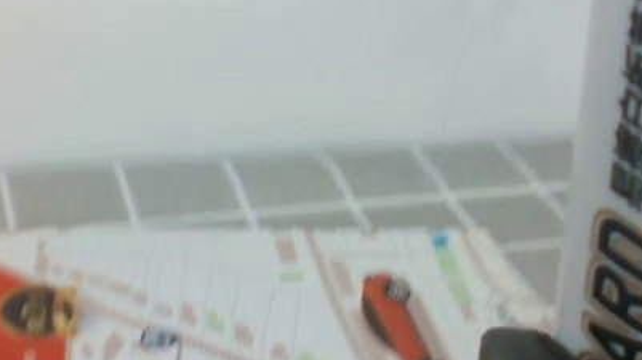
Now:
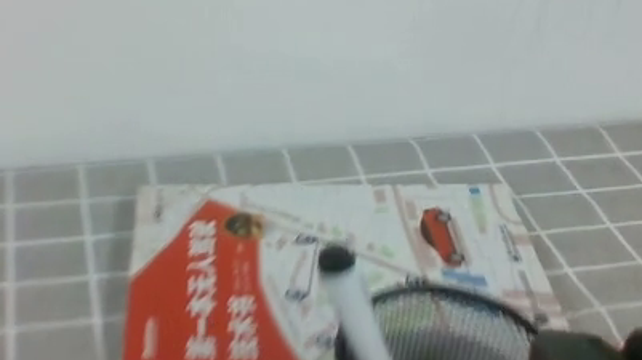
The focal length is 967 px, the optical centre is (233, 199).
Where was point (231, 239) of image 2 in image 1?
[12, 341]
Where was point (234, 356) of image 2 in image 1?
out of view
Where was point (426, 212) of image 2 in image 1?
[368, 280]
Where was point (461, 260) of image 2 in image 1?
out of view
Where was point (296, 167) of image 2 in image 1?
[138, 195]
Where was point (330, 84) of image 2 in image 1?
[197, 56]
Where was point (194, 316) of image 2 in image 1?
out of view
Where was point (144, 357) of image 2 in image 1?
out of view
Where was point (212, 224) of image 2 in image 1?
out of view
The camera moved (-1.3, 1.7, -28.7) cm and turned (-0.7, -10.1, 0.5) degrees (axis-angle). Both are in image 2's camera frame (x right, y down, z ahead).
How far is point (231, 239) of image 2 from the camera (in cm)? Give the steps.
In image 1: (12, 341)
Lens distortion: small
Corrected for the turn = (12, 341) rotated by (0.7, 10.1, -0.5) degrees = (188, 327)
Parallax in y = 327 - 239 = 88 px
Pixels from centre = 327 - 199 = 128 px
Depth = (focal length * move down - pixels from centre * move ahead) / parallax = (967 * 1.7 - 128 * (-28.7)) / 88 = (1643.9 - (-3673.6)) / 88 = 5317.5 / 88 = 60.4 cm
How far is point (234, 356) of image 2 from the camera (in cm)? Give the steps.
In image 1: out of view, so can't triangulate
Depth ≈ 52.1 cm
